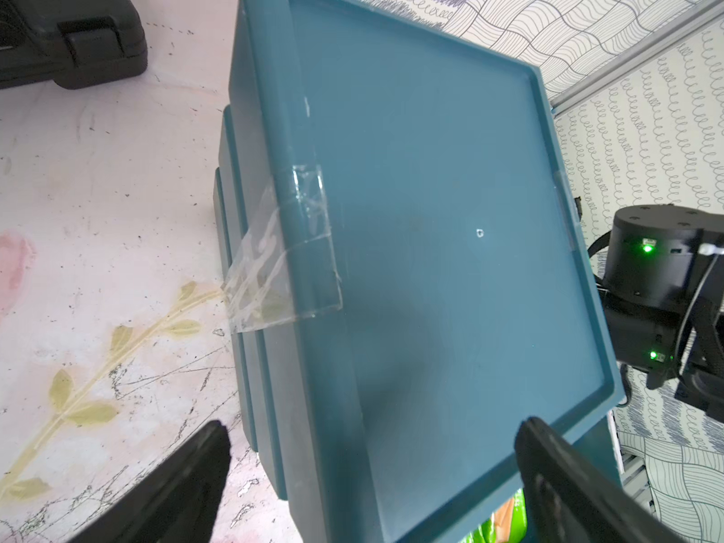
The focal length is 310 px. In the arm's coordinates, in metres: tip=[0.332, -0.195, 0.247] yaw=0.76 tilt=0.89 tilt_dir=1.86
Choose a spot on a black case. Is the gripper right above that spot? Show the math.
Black case: at (13, 42)
Where the gripper would land: (370, 434)
Gap right in the image ≈ -0.192 m
Gap up in the image ≈ 0.223 m
Image right, in the arm's axes = (cos(yaw), sin(yaw)) = (cos(0.76), sin(0.76)) = (0.725, 0.689)
Image up, in the arm's axes = (-sin(yaw), cos(yaw)) = (-0.689, 0.725)
Move = gap right × image right + gap up × image up = -0.192 × (0.725, 0.689) + 0.223 × (-0.689, 0.725) = (-0.293, 0.029) m
Goal = tip + move = (0.332, -0.195) + (-0.293, 0.029) = (0.039, -0.166) m
Length of the move = √((-0.293)² + 0.029²) = 0.294 m
Lined up (within 0.02 m)? 0.294 ≥ 0.02, so no
